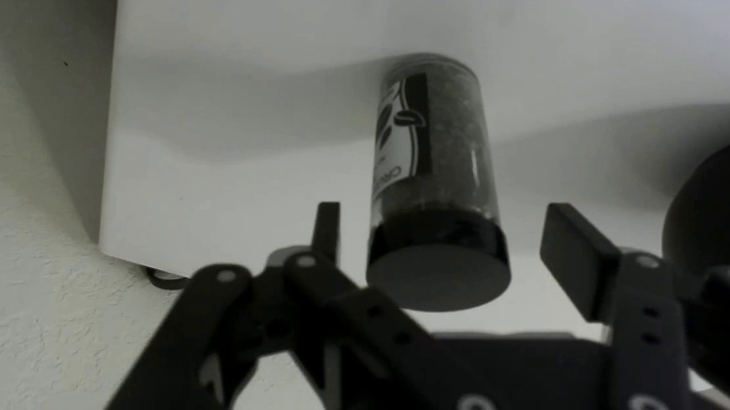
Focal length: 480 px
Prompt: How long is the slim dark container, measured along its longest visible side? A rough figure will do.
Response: about 10 cm

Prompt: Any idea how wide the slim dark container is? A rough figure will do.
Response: about 4 cm

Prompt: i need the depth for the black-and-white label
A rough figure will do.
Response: about 16 cm

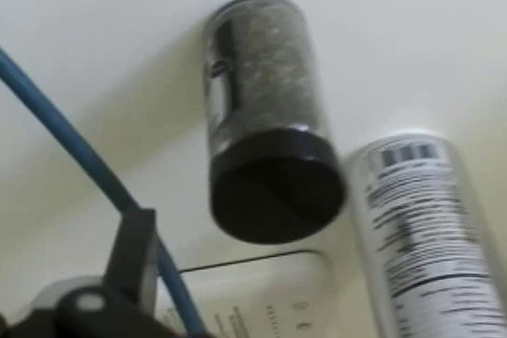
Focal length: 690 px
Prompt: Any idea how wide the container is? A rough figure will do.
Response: about 4 cm

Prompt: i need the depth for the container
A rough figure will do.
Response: about 23 cm

